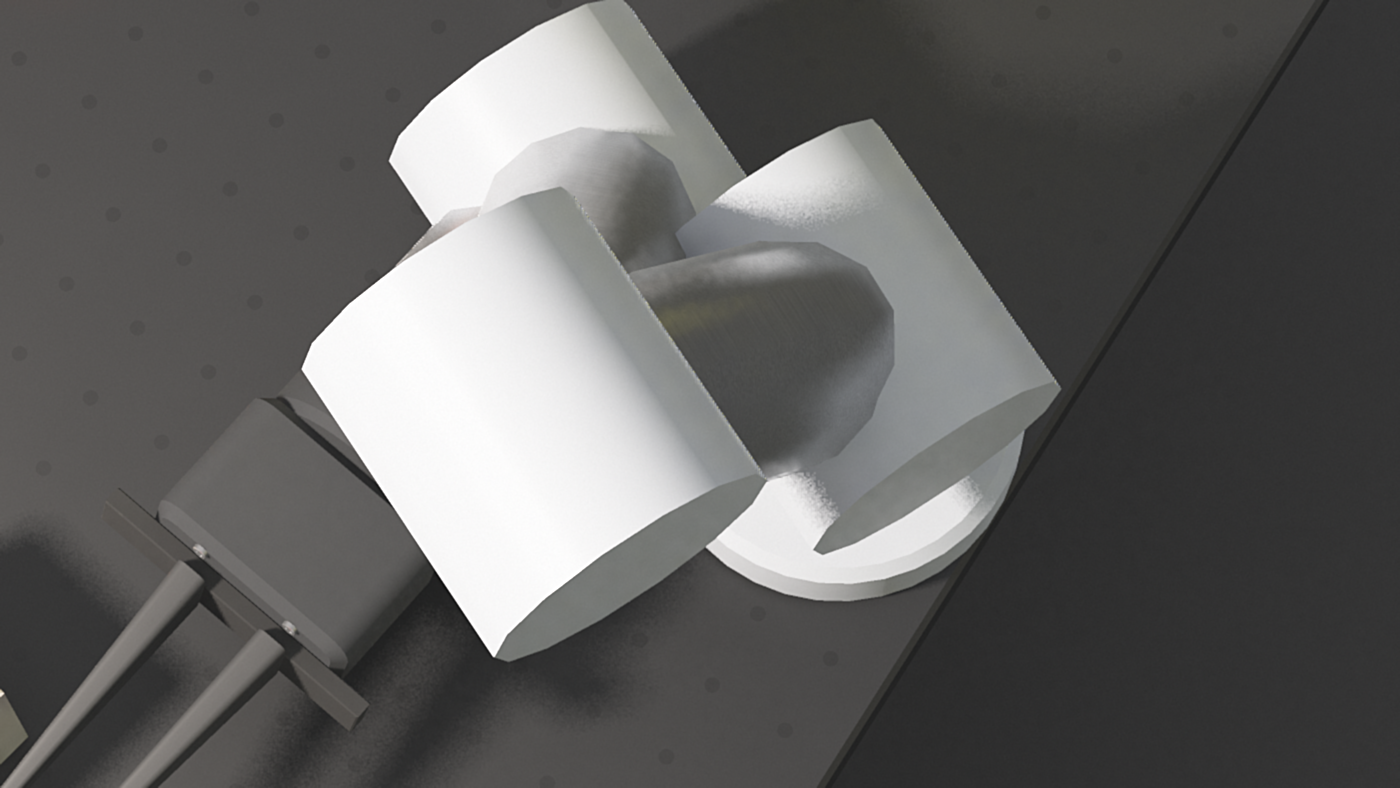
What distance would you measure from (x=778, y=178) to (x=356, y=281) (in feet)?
0.652

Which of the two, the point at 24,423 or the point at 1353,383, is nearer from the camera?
the point at 24,423

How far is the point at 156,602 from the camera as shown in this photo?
1.825m

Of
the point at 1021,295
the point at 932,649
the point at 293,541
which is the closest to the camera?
the point at 293,541

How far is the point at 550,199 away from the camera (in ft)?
5.493

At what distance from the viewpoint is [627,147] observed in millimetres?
1843

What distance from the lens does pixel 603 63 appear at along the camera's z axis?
1.867 m

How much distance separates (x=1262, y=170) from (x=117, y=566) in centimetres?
90.1

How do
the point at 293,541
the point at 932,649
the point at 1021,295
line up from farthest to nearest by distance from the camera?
the point at 932,649 > the point at 1021,295 > the point at 293,541

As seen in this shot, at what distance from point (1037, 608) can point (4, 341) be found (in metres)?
0.815

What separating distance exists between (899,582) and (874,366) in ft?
0.491

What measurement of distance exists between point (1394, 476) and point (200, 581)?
965 millimetres

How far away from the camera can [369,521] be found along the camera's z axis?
1834 mm

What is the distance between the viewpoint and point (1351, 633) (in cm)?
267.3

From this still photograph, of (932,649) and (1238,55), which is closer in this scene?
(1238,55)

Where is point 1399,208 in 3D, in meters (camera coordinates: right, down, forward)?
(0.299, -0.079, 2.715)

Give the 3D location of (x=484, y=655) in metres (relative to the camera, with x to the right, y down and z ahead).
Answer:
(-0.065, 0.079, 1.928)

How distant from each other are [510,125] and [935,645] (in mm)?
847

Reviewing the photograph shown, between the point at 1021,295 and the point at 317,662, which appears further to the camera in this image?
the point at 1021,295

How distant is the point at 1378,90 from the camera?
2.726 m

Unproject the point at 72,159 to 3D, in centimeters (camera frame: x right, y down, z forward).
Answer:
(-19.4, -7.2, 196.2)

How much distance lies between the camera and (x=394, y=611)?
6.037ft

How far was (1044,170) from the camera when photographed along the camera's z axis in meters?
1.963
